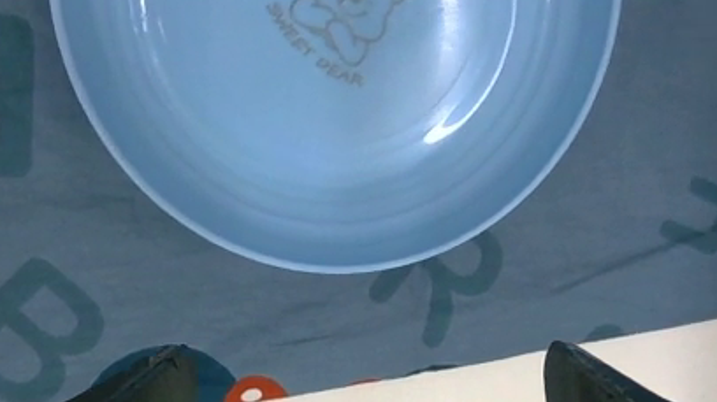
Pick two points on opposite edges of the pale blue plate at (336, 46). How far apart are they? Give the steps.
Actual size ≈ 19.3 cm
Opposite edges: (65, 61), (605, 61)
Size in the image = 605 − 65 = 540 px
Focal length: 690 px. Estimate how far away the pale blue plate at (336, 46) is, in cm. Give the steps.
Distance = focal length × actual size ÷ size in the image = 690 × 19.3 ÷ 540 = 24.7 cm
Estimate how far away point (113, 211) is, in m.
0.27
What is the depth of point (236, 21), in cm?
25.0
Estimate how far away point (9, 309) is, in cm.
27.0
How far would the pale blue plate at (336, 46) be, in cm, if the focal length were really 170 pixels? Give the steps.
Distance = focal length × actual size ÷ size in the image = 170 × 19.3 ÷ 540 = 6.1 cm
